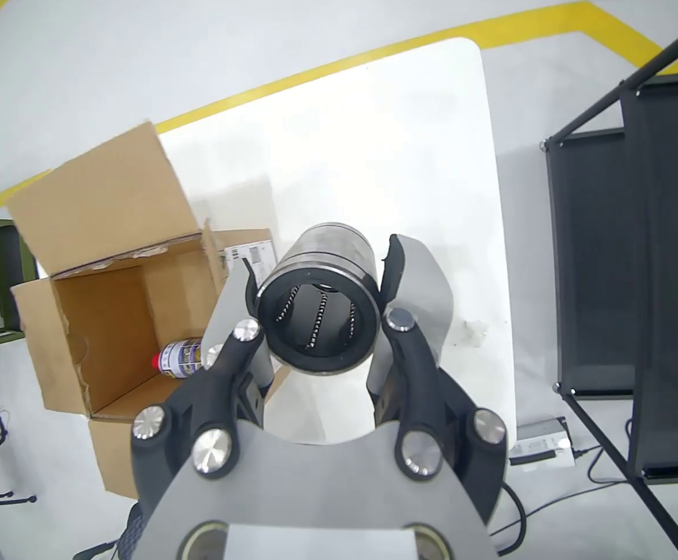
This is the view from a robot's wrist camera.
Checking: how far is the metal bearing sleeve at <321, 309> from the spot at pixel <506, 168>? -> around 1060 millimeters
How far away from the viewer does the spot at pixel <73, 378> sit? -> around 403 millimeters
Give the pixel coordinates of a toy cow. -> not in this picture
